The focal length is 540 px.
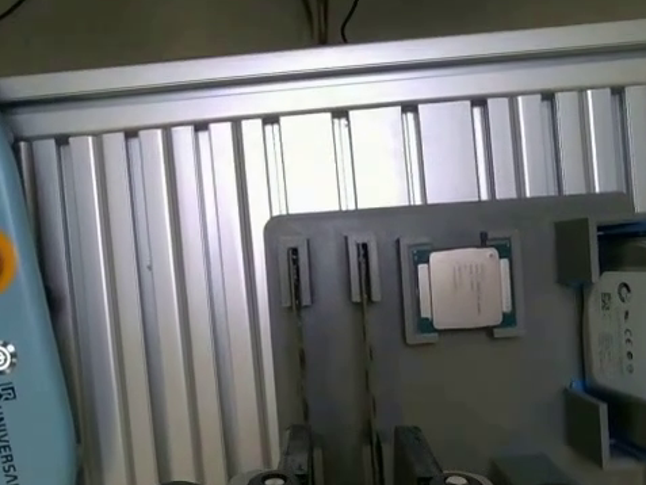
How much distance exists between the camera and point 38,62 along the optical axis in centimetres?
116.5

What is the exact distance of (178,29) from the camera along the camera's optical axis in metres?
1.173

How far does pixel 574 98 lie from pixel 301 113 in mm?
157

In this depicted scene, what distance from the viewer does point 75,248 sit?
30.7 cm

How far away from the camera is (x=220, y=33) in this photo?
1172mm

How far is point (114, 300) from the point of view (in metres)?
0.304

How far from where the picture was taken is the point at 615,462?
0.842ft

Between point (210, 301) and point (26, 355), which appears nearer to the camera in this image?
point (26, 355)

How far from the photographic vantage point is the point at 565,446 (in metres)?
0.293

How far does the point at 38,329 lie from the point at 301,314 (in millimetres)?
136

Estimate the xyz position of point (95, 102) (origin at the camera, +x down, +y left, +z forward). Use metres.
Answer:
(-0.082, 0.134, 0.316)

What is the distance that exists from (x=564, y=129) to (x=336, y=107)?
131mm

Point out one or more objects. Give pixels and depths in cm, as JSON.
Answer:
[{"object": "processor", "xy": [463, 287], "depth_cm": 28.3}, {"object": "ram", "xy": [364, 355], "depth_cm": 29.4}, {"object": "grey tray", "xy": [504, 401], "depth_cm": 29.4}]

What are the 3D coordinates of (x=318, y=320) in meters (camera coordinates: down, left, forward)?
(0.044, 0.002, 0.295)

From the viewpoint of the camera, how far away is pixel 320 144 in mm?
309

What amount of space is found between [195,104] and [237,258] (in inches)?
3.57

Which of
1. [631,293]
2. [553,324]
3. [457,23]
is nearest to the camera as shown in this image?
[631,293]

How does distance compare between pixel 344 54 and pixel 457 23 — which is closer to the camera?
pixel 344 54
